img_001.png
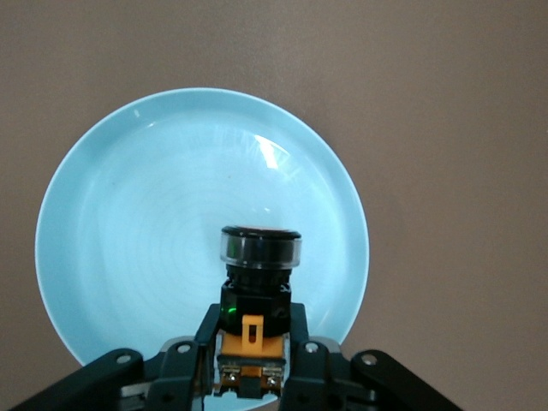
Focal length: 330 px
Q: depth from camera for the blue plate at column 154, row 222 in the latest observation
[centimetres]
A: about 19.6 centimetres
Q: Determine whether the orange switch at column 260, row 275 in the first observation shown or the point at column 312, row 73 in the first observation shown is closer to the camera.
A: the orange switch at column 260, row 275 in the first observation shown
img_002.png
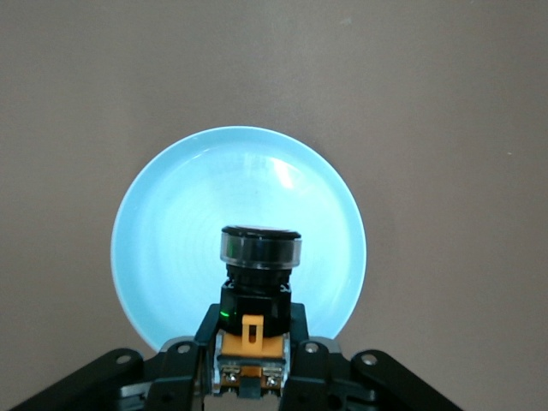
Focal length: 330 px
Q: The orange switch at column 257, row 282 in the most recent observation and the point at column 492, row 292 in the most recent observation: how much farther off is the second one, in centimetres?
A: about 13.4 centimetres
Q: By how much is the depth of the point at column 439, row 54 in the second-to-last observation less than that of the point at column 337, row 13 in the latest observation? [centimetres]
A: 5.7 centimetres
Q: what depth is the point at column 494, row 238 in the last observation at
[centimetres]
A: about 25.9 centimetres
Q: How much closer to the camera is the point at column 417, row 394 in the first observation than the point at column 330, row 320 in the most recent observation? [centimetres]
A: 15.3 centimetres
